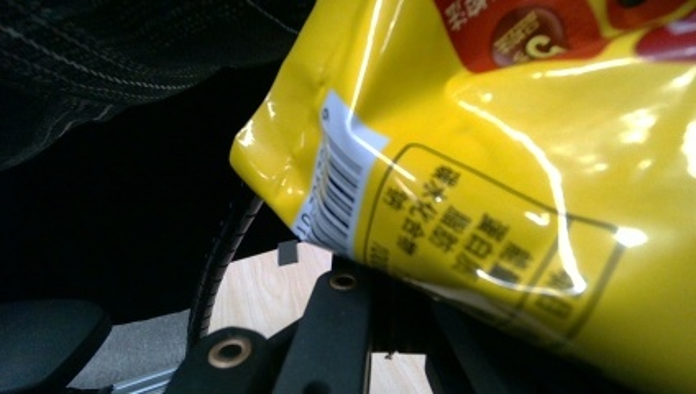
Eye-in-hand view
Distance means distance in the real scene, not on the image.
The segment joining point 273,314 and point 155,294 has a length of 86.8 centimetres.
The segment joining point 173,268 and point 214,343 has a length of 103.8 centimetres.
The segment joining point 122,361 and point 422,105 has a length of 141.8 centimetres.
The depth of point 381,371 is 24.4 centimetres.
The camera's distance to point 422,105 comes out to 6.0 centimetres.
Looking through the camera, point 214,343 is about 6.0 centimetres away.
Between point 122,361 and point 273,314, the object deeper in the scene is point 122,361.
Point 155,294 lies at roughly 101.1 centimetres from the camera.
